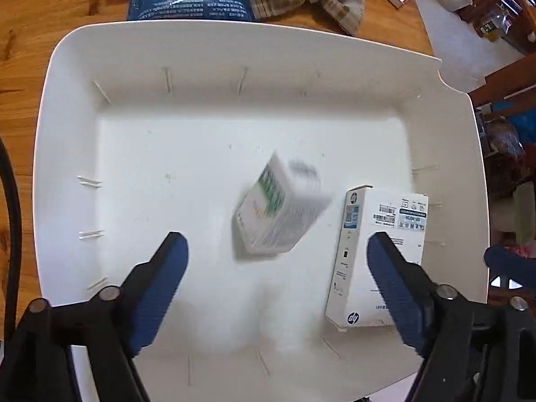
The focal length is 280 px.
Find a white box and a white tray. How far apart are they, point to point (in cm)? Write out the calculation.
White box: pixel (269, 200), depth ~ 16.6 cm
White tray: pixel (174, 114), depth ~ 20.1 cm
Offset in the image plane ~ 9.5 cm
Depth offset = 20.1 - 16.6 = 3.5 cm
Distance = sqrt(offset in the image plane**2 + depth offset**2) = sqrt(9.5**2 + 3.5**2) = 10.1 cm
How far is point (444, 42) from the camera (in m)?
1.302
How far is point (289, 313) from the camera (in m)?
0.199
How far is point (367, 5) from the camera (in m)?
0.282
